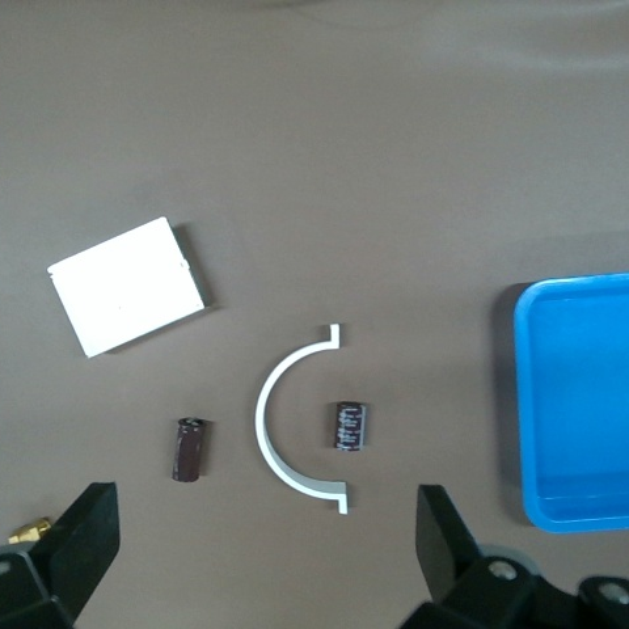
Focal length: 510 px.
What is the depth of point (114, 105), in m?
0.531
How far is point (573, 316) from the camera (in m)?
0.535
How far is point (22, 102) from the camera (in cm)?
53.3
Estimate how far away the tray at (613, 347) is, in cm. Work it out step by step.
Physical size ≈ 26.1 cm
Edge pixels: (612, 274), (626, 527)
Size in the image = √((626 − 612)² + (527 − 274)²) = 253 px
Depth = focal length × physical size ÷ size in the image = 510 × 26.1 ÷ 253 = 52.6 cm
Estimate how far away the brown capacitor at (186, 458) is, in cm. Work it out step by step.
Physical size ≈ 6.7 cm
Edge pixels: (184, 482), (192, 418)
Size in the image = √((192 − 184)² + (482 − 418)²) = 64 px
Depth = focal length × physical size ÷ size in the image = 510 × 6.7 ÷ 64 = 53.4 cm
